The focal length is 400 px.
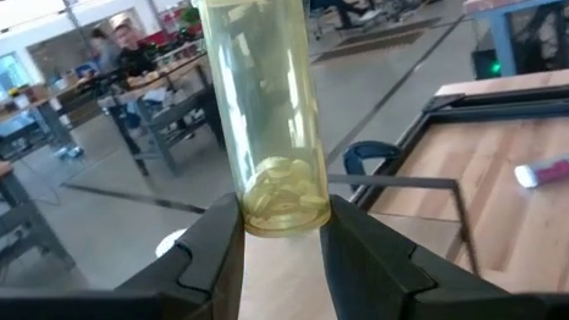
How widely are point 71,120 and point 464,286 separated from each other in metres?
5.653

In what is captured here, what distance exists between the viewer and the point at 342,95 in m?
3.777

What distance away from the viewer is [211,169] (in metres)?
3.392

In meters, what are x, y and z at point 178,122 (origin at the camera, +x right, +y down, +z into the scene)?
(-1.049, -0.369, 3.832)

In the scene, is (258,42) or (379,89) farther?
(379,89)

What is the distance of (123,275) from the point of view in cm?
235.6

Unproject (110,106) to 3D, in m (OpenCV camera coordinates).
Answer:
(-1.688, -0.514, 3.688)

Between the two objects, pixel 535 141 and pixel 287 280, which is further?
pixel 535 141

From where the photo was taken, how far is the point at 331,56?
519.5cm

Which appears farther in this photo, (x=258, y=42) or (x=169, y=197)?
(x=169, y=197)

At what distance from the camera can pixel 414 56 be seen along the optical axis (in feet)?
13.123

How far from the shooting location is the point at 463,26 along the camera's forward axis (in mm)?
4321

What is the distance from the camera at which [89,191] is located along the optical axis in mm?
4064

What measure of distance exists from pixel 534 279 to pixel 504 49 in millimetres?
1416

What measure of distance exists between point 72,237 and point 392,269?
3.604 metres

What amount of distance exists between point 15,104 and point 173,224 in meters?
3.401

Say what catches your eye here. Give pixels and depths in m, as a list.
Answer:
- yellow bottle (269, 105): 0.094 m

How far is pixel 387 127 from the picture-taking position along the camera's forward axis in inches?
110.78
